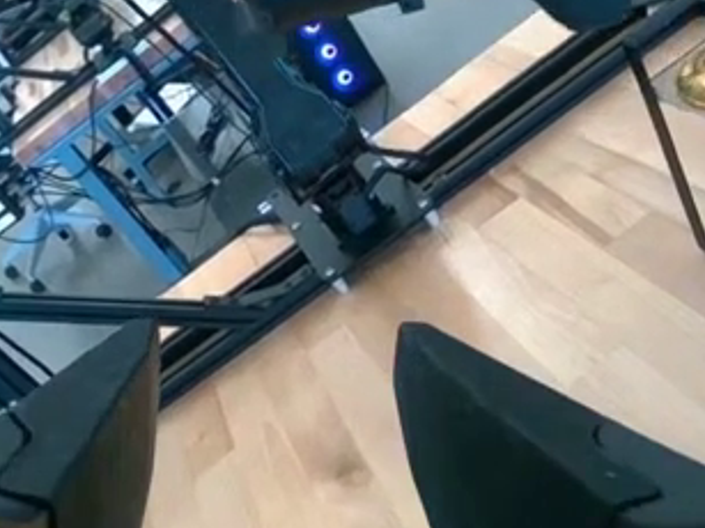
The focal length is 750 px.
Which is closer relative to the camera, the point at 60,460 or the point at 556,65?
the point at 60,460

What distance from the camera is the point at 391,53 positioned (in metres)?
3.026

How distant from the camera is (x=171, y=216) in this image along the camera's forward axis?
2554mm

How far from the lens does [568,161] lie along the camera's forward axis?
692mm

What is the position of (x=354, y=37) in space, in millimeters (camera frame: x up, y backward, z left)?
(828, -2726, 0)

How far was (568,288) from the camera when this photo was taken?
1.943 ft

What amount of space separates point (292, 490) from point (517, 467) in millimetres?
534

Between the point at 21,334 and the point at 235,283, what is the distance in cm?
23.6

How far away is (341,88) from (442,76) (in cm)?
36.1

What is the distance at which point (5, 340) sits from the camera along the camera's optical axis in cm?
68.2

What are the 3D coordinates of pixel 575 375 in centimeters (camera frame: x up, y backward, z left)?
(-7.4, -53.8, -14.5)

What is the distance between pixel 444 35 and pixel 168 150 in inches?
46.40

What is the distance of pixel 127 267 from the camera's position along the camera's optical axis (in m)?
2.861

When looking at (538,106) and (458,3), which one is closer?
(538,106)

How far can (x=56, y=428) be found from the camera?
6.8 centimetres

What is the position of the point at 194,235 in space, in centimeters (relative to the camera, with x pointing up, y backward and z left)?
(9.7, -246.3, 53.9)

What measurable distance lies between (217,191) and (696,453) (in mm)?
2288

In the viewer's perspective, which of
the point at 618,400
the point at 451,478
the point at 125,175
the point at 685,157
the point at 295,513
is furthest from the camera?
the point at 125,175

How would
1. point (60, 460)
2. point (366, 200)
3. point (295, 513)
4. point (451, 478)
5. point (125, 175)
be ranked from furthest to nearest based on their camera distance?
1. point (125, 175)
2. point (366, 200)
3. point (295, 513)
4. point (451, 478)
5. point (60, 460)

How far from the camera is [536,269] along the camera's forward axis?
622mm

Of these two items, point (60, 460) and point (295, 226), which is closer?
point (60, 460)

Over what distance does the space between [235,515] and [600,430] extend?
0.559 m

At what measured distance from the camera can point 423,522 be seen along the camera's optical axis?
512 millimetres
